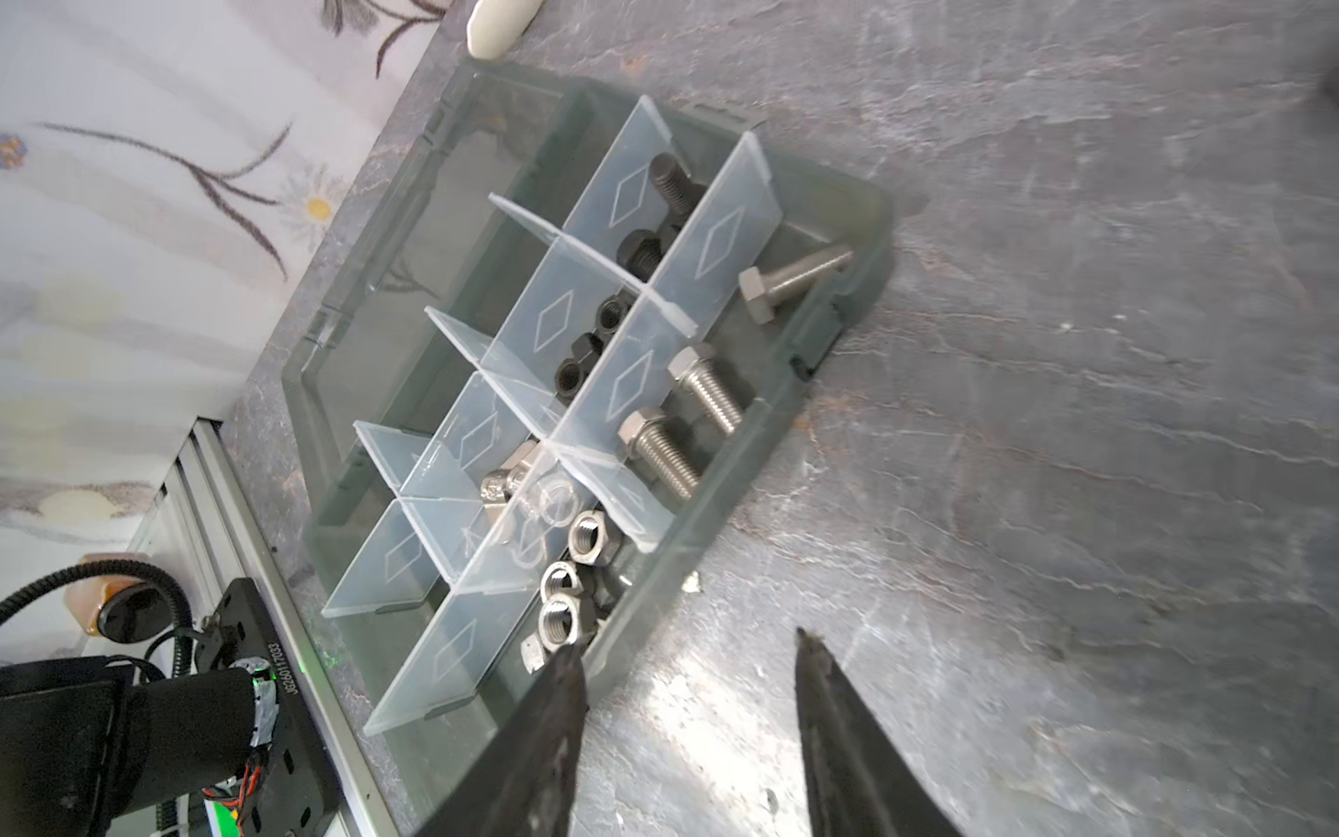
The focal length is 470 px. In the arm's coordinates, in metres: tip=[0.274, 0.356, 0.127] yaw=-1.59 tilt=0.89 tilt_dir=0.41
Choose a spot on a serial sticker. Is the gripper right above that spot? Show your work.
Serial sticker: at (280, 670)
Going straight down, the gripper lands at: (813, 618)
Gap right in the image ≈ -0.362 m
Gap up in the image ≈ -0.042 m
Image right, in the arm's axes = (cos(yaw), sin(yaw)) = (cos(-1.59), sin(-1.59)) = (-0.019, -1.000)
Image up, in the arm's axes = (-sin(yaw), cos(yaw)) = (1.000, -0.019)
Move = gap right × image right + gap up × image up = -0.362 × (-0.019, -1.000) + (-0.042) × (1.000, -0.019) = (-0.035, 0.363) m
Goal = tip + move = (0.274, 0.356) + (-0.035, 0.363) = (0.239, 0.719) m
Distance to move = √((-0.035)² + 0.363²) = 0.365 m
Lined up (within 0.02 m)? 0.365 ≥ 0.02, so no
